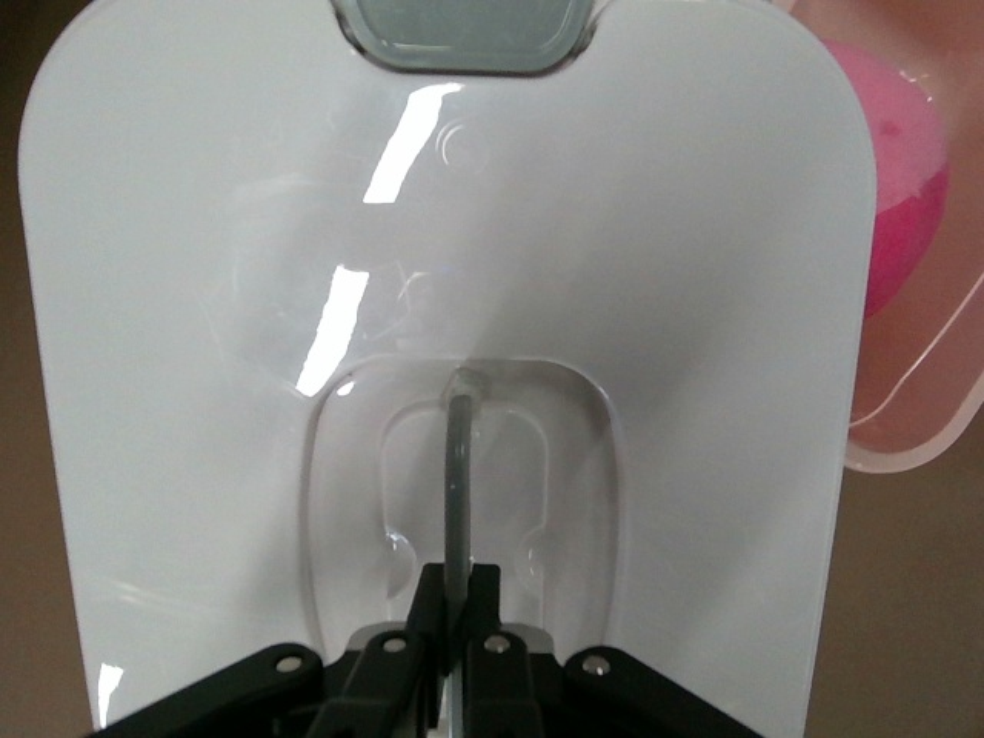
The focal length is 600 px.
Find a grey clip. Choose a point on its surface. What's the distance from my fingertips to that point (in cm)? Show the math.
Where the fingertips would meet: pixel (459, 601), depth ≈ 16.4 cm
Grey clip: pixel (460, 33), depth ≈ 14.9 cm
Ahead = object depth − fingertip depth = 14.9 − 16.4 = -1.5 cm
Right of the fingertips ≈ 0.1 cm
Down from the fingertips ≈ -14.9 cm
Distance = √(ahead² + right² + down²) = √((-1.5)² + 0.1² + (-14.9)²) = 15.0 cm
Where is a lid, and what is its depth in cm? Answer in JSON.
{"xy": [646, 277], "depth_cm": 17.0}
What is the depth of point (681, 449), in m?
0.18
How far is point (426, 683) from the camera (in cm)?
12.3
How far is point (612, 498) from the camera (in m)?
0.19
